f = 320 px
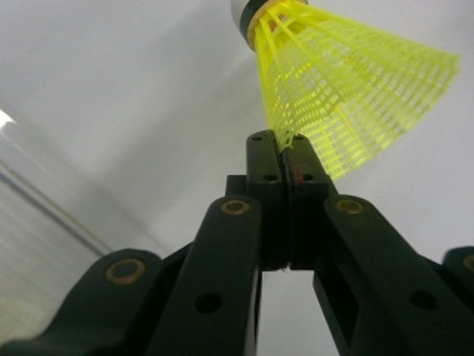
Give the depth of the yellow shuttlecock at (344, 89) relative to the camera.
10 cm
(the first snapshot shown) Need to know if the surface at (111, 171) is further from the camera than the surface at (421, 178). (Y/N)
N
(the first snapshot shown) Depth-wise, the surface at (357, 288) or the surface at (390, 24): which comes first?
the surface at (357, 288)
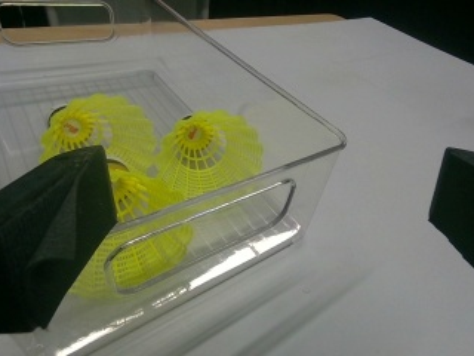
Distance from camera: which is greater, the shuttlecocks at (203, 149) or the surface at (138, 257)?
the shuttlecocks at (203, 149)
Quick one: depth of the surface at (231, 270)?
17 cm
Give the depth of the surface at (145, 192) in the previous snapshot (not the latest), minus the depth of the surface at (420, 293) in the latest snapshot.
-3 cm
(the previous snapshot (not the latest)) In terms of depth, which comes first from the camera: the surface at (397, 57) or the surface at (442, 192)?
the surface at (397, 57)
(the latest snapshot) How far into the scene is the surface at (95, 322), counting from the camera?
14 cm
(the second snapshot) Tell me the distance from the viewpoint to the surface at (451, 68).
52 cm
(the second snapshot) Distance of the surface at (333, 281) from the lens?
18 cm
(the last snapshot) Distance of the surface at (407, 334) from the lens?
17 cm
